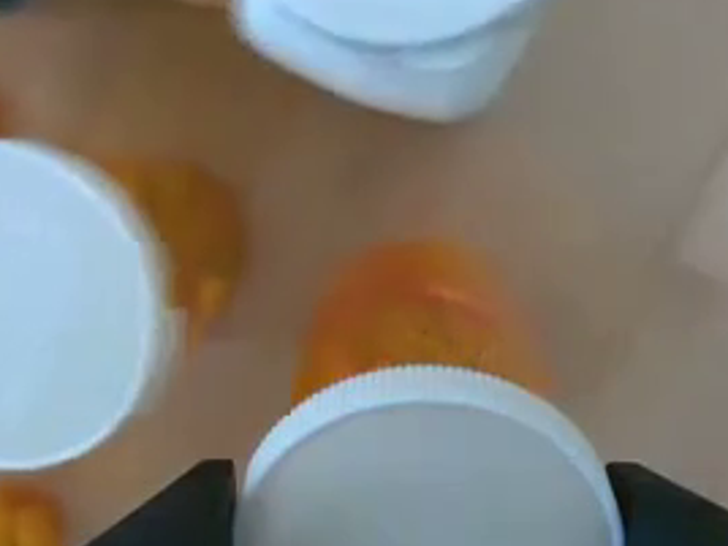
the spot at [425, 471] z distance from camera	9.1cm
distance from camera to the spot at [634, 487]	9.6cm
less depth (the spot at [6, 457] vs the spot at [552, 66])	the spot at [6, 457]
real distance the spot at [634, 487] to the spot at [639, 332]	23.1cm
